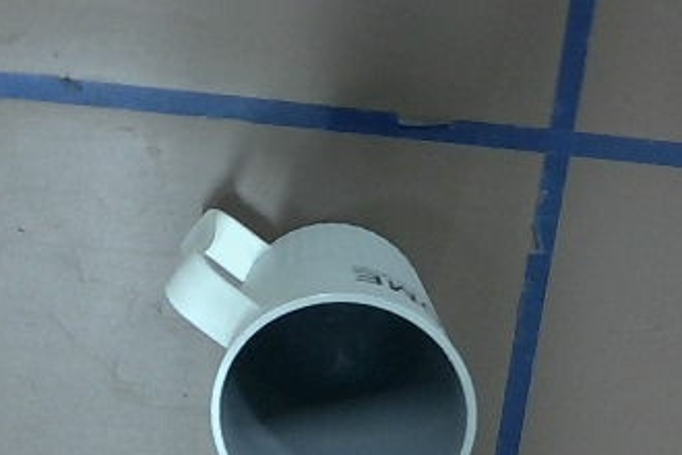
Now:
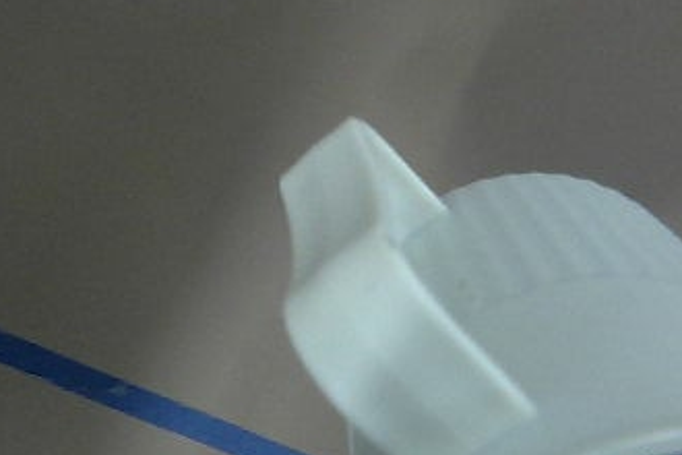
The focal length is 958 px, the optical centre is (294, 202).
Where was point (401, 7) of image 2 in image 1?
out of view
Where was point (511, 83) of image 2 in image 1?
out of view
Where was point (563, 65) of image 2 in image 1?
out of view
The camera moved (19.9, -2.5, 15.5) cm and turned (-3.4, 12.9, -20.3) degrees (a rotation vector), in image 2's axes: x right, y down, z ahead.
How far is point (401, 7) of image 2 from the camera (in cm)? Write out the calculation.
In image 1: out of view, so can't triangulate
Estimated depth ≈ 24.3 cm
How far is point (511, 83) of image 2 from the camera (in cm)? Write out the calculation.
In image 1: out of view, so can't triangulate
Estimated depth ≈ 25.3 cm
